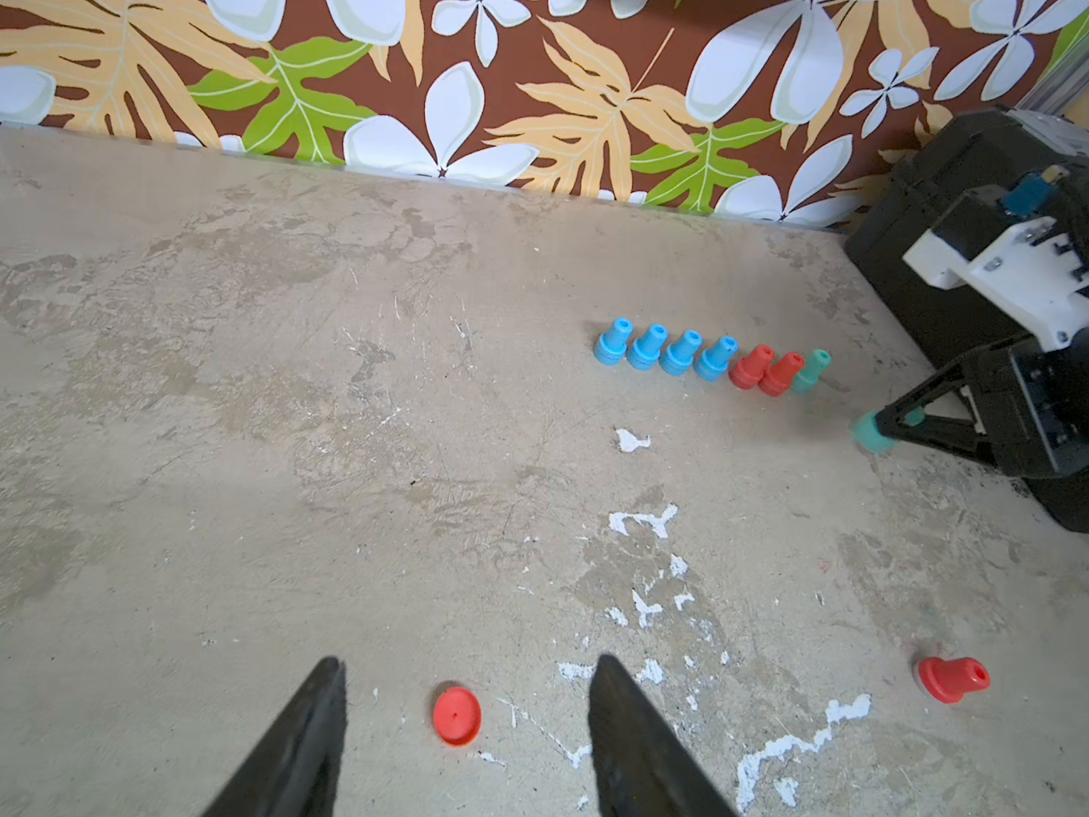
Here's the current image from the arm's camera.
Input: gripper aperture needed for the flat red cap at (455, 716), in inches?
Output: 1.1 in
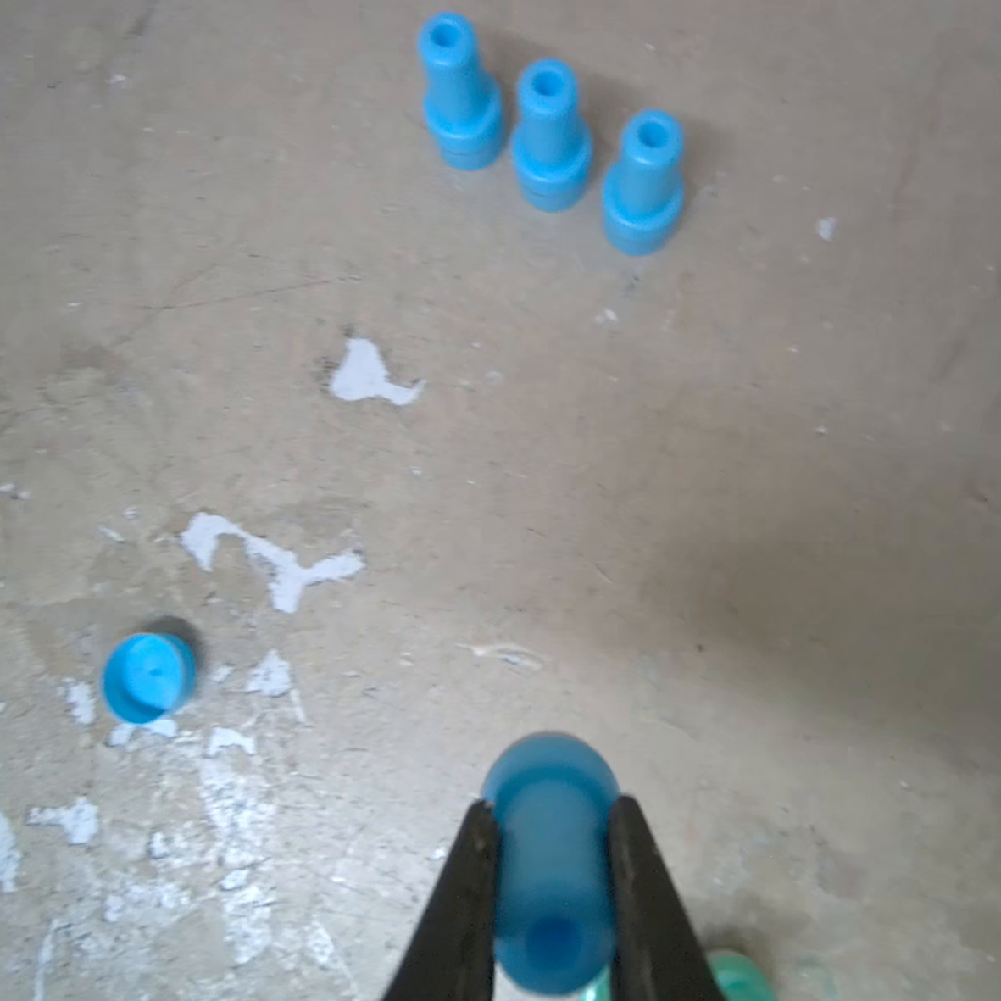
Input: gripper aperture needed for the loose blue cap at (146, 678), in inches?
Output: 1.2 in
